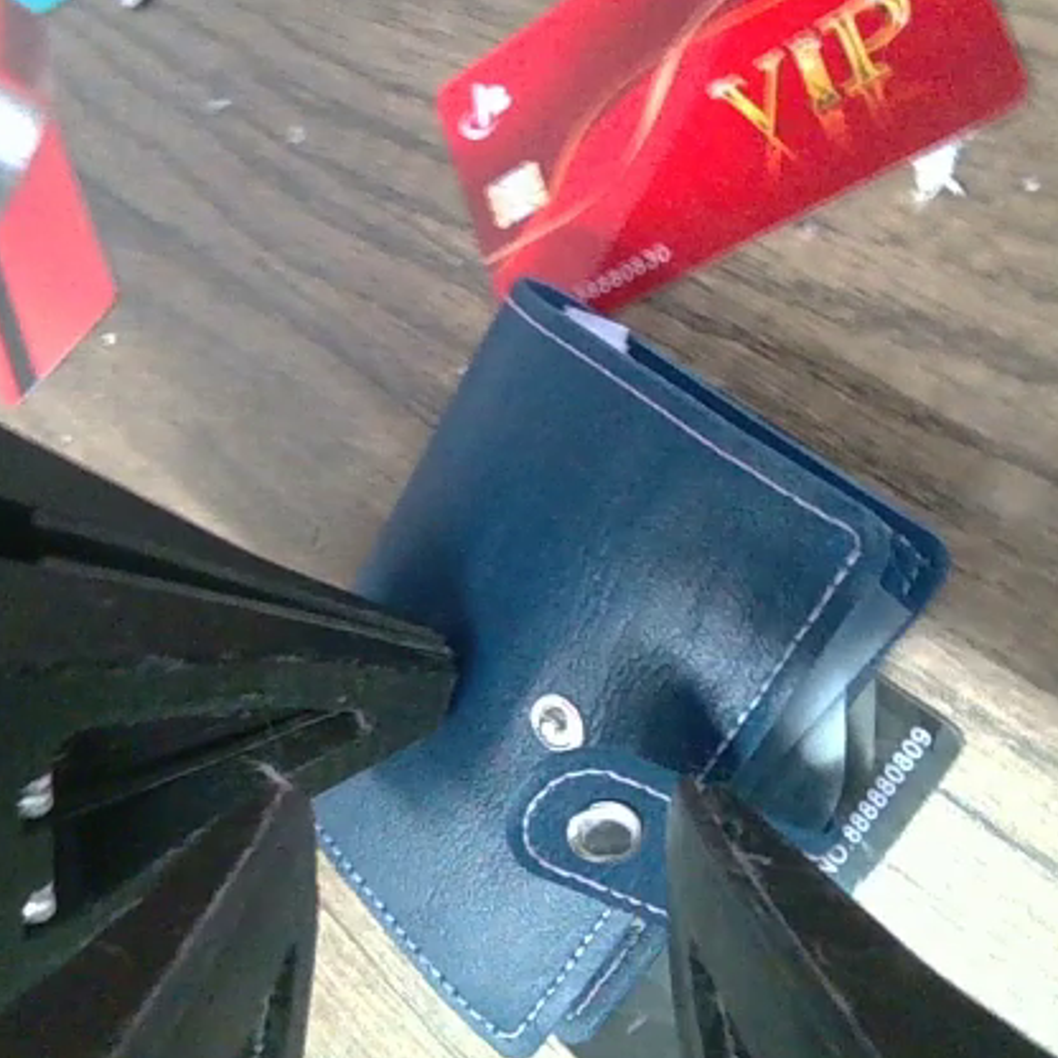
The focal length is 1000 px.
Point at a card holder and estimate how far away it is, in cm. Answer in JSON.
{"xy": [667, 598], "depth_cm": 13.6}
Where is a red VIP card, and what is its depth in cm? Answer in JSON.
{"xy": [797, 39], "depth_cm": 14.6}
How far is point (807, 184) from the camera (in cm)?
14.5
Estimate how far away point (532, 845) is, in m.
0.13
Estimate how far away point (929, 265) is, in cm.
13.6
